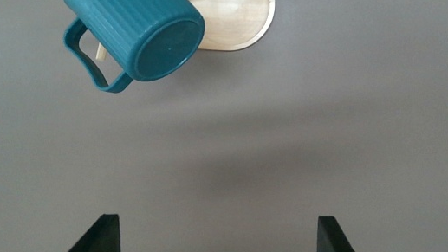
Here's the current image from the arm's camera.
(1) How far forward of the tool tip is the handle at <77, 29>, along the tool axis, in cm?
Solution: 14.3 centimetres
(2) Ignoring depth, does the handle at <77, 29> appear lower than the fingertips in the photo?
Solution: no
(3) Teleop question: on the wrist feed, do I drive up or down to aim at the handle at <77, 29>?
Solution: up
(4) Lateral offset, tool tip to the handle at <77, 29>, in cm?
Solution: left by 13.5 centimetres
